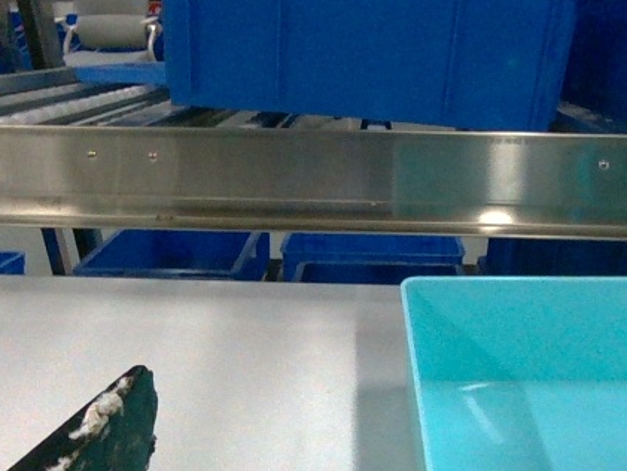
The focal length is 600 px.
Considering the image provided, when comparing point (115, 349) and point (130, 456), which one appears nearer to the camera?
point (130, 456)

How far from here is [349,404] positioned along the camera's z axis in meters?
0.486

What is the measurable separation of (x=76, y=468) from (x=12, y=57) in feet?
4.410

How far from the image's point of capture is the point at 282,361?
545 millimetres

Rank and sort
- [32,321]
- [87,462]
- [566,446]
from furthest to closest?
1. [32,321]
2. [566,446]
3. [87,462]

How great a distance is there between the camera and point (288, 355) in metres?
0.552

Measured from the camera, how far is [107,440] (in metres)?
0.082

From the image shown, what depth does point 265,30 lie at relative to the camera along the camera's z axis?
0.667 meters

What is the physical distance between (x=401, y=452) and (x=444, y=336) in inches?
3.77

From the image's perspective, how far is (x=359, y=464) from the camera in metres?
0.429

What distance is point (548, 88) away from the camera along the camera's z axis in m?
0.656

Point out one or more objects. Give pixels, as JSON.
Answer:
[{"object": "bin", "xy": [581, 444]}]

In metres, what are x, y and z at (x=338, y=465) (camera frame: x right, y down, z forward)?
(0.018, 0.166, 0.429)

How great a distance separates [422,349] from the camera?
47.8cm

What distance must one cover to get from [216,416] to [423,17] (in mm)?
448

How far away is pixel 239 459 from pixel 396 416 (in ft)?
0.408

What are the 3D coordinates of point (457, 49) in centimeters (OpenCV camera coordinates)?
(15.5, -20.0, 64.5)

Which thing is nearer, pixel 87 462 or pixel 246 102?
pixel 87 462
